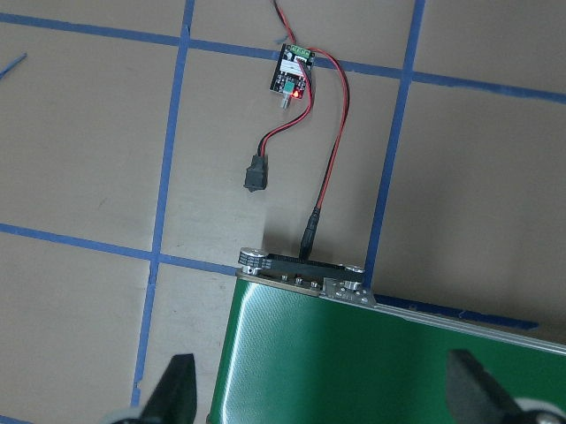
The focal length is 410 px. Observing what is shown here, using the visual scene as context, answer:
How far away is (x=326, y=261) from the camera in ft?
1.474

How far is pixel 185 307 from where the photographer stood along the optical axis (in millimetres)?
470

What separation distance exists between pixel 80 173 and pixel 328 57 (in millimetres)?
305

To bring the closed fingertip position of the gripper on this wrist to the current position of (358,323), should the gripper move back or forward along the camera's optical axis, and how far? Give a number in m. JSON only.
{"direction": "forward", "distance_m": 0.218}

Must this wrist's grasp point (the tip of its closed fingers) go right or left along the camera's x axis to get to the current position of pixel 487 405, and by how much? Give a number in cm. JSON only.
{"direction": "right", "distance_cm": 4.4}

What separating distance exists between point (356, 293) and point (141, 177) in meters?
0.268

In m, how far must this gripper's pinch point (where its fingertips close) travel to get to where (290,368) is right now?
0.244

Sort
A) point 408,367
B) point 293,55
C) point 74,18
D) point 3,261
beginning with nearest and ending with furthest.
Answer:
point 408,367, point 293,55, point 74,18, point 3,261

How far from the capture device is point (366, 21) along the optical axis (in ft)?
1.399

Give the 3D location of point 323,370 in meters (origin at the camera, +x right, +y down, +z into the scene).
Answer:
(0.035, 0.147, 0.384)

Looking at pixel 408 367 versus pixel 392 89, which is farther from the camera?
pixel 392 89

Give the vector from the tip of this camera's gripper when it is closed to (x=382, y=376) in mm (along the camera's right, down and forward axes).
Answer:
(77, 93, 218)

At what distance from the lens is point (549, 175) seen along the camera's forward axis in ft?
1.385

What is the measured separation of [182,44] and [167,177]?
14.5cm

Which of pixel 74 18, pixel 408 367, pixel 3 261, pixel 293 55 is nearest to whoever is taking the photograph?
pixel 408 367

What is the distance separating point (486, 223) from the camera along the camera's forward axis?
43.2 centimetres

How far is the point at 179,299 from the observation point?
0.469m

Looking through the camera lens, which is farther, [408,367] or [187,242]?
[187,242]

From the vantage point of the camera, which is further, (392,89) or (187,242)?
(187,242)

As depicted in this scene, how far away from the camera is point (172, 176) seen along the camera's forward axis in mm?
459

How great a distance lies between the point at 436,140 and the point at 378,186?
0.250ft

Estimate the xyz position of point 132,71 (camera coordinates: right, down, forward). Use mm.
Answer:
(-169, -157, 453)

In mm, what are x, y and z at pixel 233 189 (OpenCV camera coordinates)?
(-58, -27, 453)

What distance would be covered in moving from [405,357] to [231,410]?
17.4cm

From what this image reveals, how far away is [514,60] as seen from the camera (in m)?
0.417

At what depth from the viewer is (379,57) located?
1.404ft

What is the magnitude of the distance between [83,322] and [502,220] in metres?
0.484
